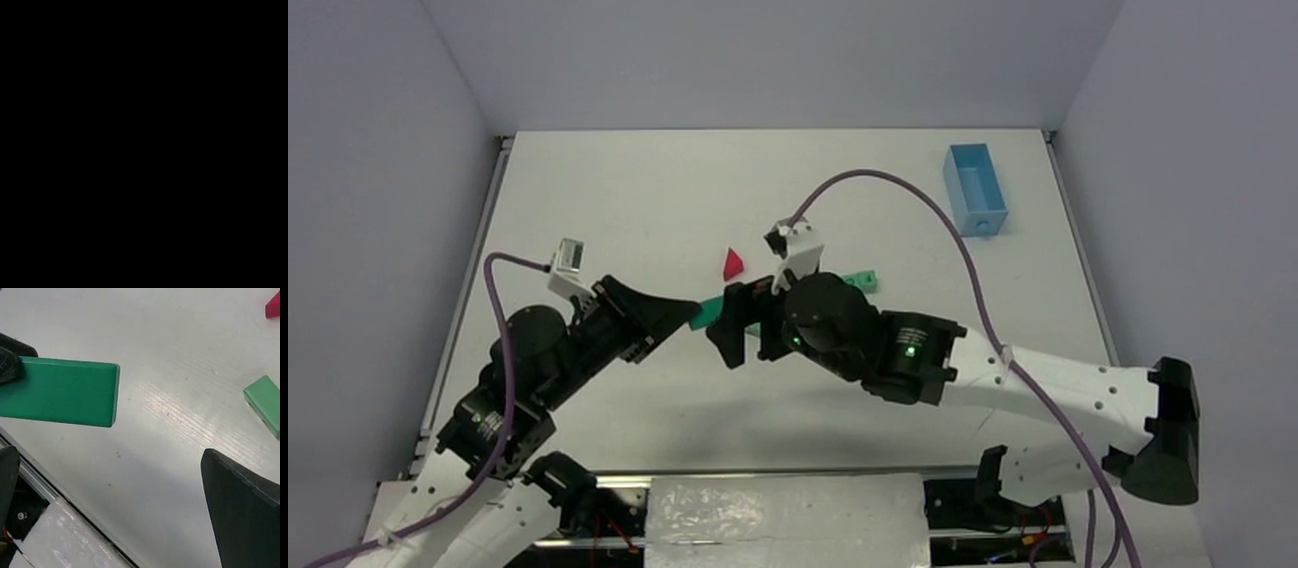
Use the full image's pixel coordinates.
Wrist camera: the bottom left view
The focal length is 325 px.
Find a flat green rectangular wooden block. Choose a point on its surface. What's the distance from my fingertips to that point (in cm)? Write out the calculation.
Where the fingertips would meet: pixel (108, 456), depth: about 14.9 cm
Flat green rectangular wooden block: pixel (58, 392), depth: about 15.3 cm
Forward = object depth - fingertip depth = 15.3 - 14.9 = 0.4 cm
Right of the fingertips: about -2.4 cm
Down from the fingertips: about -3.0 cm
Total distance = sqrt(forward^2 + right^2 + down^2) = sqrt(0.4^2 + (-2.4)^2 + (-3.0)^2) = 3.9 cm
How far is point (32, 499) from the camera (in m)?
0.45
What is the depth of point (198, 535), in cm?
36.1
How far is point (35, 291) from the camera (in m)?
0.56
